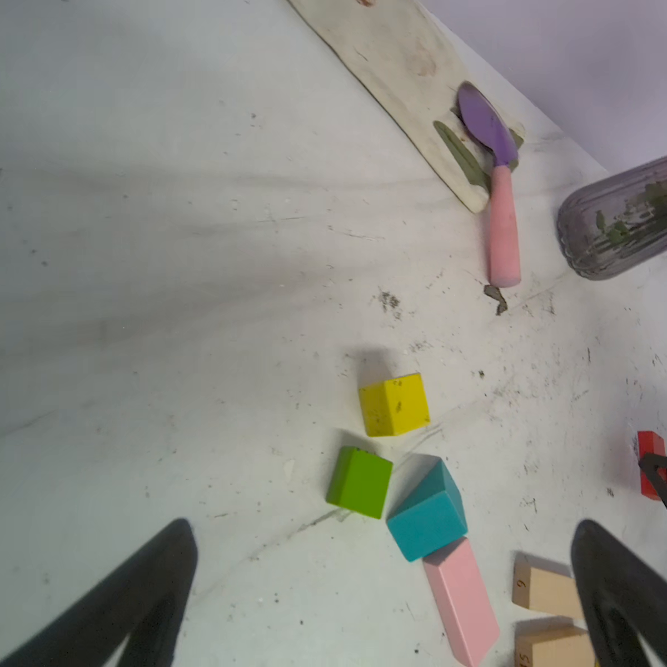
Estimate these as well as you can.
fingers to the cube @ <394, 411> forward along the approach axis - 110 millimeters
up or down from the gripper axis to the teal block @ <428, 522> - Down
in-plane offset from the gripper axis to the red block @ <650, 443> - Right by 274 millimeters, down by 184 millimeters
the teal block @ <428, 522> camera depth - 226 millimeters
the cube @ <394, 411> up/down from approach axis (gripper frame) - Down by 48 millimeters
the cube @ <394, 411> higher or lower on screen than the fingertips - Higher
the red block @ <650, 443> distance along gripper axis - 231 millimeters
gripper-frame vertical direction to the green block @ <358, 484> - Down
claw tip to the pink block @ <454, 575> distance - 169 millimeters
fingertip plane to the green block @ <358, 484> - 88 millimeters
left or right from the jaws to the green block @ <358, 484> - Left
